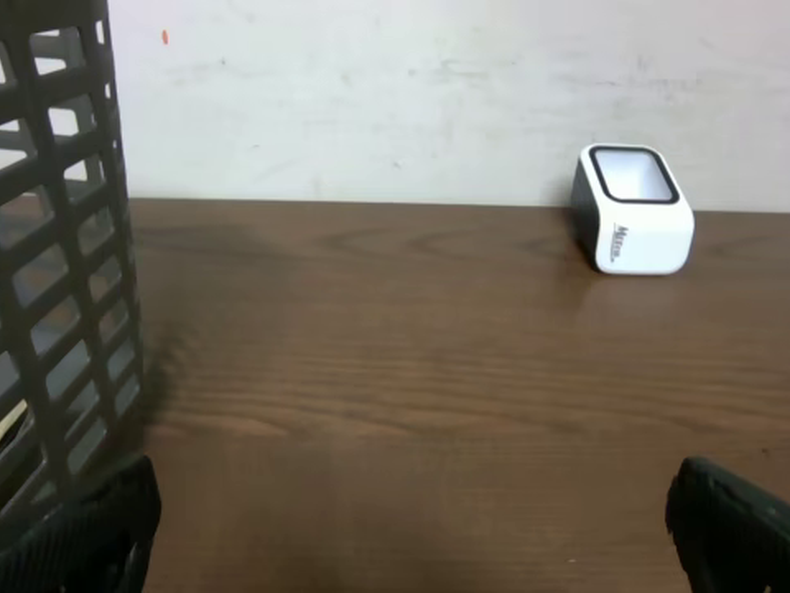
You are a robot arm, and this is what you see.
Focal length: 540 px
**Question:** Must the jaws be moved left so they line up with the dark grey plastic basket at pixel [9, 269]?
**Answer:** Yep.

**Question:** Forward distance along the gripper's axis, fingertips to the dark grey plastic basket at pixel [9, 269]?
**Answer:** Roughly 85 millimetres.

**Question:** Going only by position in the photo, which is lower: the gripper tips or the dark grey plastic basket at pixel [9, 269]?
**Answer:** The gripper tips.

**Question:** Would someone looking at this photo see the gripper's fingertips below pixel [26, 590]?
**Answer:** Nope.

